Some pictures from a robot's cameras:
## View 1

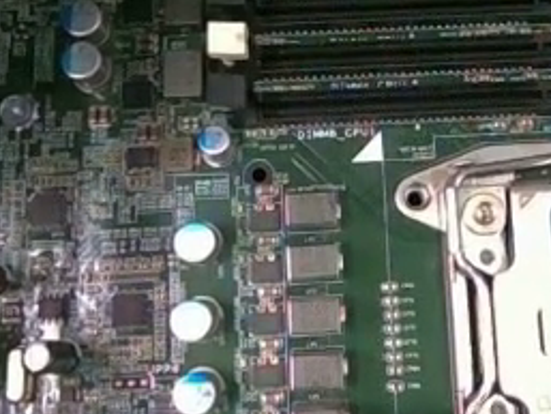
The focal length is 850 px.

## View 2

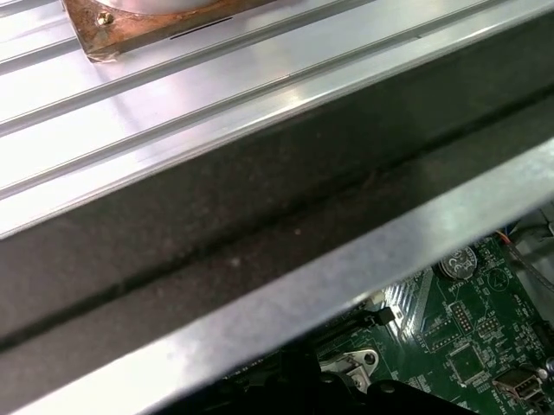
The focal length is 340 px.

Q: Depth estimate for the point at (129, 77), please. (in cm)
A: Approx. 22.1 centimeters.
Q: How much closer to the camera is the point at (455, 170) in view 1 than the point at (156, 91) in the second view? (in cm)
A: 5.0 centimeters.
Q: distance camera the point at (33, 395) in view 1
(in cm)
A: Approx. 17.6 centimeters.
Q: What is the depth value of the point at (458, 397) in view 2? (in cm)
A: Approx. 17.3 centimeters.
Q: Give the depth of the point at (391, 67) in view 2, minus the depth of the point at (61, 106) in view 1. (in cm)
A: 5.4 centimeters.
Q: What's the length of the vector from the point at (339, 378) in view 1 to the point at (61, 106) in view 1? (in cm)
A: Approx. 8.0 centimeters.
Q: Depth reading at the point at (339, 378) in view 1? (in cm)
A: Approx. 16.4 centimeters.
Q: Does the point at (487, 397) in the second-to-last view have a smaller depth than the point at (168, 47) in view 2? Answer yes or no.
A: Yes.
